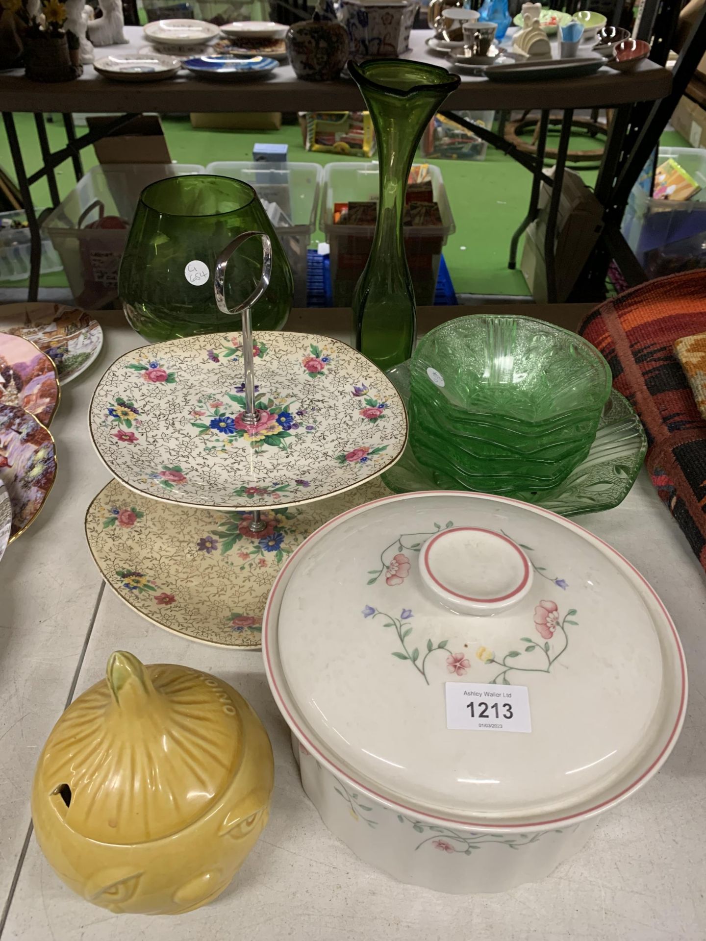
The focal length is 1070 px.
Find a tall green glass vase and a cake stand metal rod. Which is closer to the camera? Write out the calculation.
Tall green glass vase: pixel (396, 147), depth ≈ 80.7 cm
Cake stand metal rod: pixel (245, 330), depth ≈ 72.2 cm
Compare the depths: 72.2 < 80.7
Closer: cake stand metal rod
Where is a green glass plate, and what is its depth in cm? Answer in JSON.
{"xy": [582, 480], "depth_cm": 79.6}
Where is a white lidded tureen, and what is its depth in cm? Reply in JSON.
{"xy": [470, 684], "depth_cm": 56.3}
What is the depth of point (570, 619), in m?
0.585
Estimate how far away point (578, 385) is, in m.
0.819
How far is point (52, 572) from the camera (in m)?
0.786
